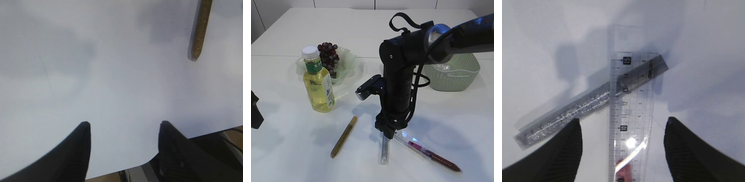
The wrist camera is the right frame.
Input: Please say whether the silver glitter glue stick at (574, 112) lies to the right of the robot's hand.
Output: No
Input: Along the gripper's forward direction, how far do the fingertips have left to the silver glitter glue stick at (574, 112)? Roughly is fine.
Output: Approximately 2 centimetres
